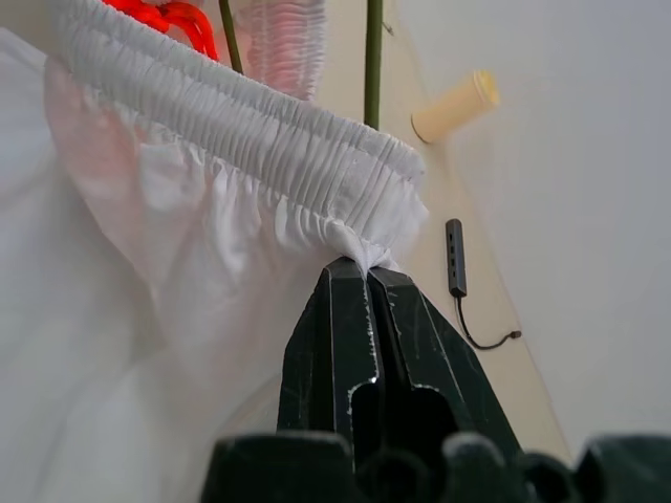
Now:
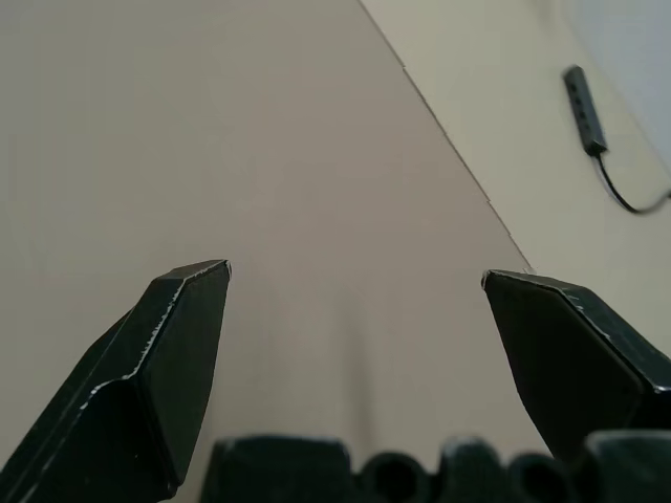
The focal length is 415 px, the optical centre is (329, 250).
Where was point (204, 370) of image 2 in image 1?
on the gripper
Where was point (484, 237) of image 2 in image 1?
hidden
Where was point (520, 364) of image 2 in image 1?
on the gripper
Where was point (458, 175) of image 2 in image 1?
hidden
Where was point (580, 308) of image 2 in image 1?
on the gripper
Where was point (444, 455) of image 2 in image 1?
on the gripper
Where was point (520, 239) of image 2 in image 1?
hidden
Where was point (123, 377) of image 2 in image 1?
on the gripper
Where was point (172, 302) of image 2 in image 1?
on the gripper
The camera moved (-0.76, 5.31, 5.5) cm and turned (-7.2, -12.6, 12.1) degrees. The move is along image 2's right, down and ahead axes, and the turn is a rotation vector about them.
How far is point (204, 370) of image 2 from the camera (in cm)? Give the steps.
Match in image 1: it moves with the camera, so can't triangulate
Depth: about 8.1 cm
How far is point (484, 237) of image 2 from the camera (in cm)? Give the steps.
Match in image 1: hidden, so can't triangulate
Depth: about 28.0 cm
